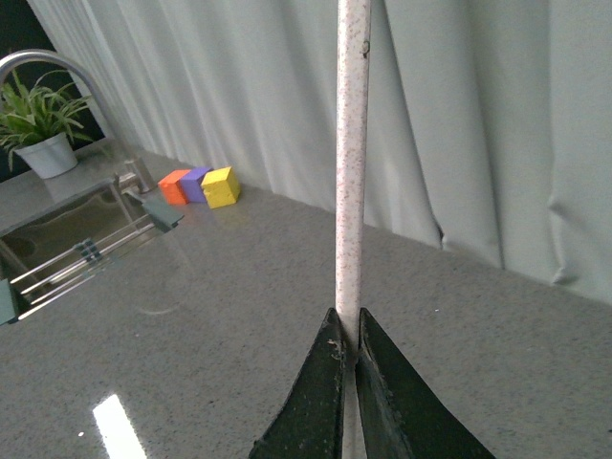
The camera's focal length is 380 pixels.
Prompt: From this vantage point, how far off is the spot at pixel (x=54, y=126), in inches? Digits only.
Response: 48.2

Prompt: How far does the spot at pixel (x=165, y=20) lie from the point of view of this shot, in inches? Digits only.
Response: 28.3

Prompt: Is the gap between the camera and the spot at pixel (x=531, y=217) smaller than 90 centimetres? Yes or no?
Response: Yes.

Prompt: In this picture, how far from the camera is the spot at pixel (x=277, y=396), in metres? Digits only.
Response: 0.391

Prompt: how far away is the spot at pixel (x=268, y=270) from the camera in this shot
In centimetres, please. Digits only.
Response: 57.7

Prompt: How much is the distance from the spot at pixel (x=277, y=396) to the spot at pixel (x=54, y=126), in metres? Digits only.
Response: 1.261

